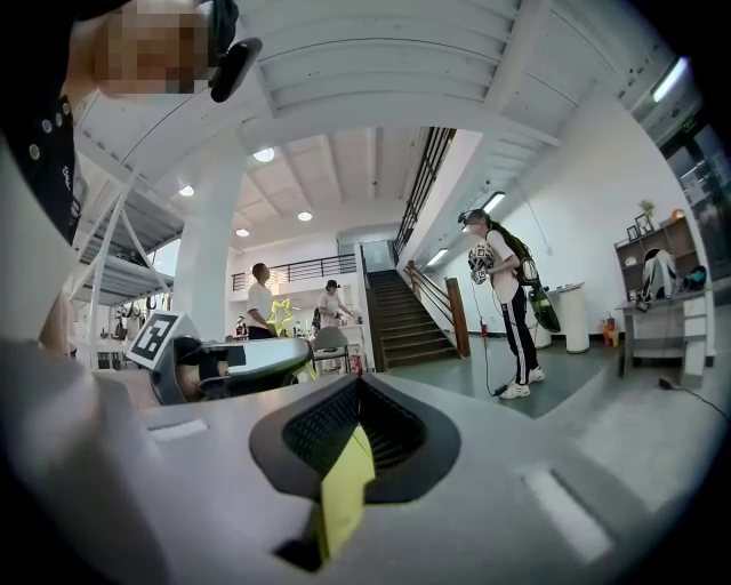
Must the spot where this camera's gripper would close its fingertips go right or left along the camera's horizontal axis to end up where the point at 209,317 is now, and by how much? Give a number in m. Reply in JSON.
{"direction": "left", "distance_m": 0.834}

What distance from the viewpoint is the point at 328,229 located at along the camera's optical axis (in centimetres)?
692.2

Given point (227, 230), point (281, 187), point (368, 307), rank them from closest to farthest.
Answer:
point (227, 230) < point (368, 307) < point (281, 187)

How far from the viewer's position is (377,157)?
4.92m

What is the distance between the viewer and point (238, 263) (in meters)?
6.98

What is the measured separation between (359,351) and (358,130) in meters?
5.70

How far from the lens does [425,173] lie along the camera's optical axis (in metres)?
2.87

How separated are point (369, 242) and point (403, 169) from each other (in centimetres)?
320.2

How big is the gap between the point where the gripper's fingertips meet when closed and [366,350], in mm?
2493

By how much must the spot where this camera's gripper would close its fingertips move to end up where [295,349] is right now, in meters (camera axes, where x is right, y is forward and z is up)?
(-0.057, 0.041, -0.003)

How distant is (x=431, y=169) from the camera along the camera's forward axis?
2.57 meters

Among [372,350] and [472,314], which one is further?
[472,314]

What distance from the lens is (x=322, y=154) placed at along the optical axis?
15.067 ft

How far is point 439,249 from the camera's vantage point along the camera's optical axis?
176.83 inches

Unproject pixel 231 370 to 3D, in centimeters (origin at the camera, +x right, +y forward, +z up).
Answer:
(-11.2, 11.4, -6.9)

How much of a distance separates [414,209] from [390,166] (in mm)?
2815

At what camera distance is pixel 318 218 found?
7.01 metres

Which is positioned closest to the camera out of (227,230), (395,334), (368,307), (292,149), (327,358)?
(227,230)

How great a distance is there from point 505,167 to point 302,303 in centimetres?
737.7

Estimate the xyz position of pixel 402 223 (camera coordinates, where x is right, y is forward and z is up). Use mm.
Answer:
(1207, 5168, 2087)

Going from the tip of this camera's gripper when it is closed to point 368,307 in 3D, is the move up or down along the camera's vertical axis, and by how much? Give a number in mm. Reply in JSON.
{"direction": "down", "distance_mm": 226}

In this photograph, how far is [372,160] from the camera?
5022 millimetres

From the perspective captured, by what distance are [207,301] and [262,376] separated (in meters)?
0.97

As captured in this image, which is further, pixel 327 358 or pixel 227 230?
pixel 327 358

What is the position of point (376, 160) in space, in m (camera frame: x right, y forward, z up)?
(0.403, 5.049, 4.397)

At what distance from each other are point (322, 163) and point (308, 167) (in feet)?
1.59

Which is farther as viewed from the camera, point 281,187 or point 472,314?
point 281,187
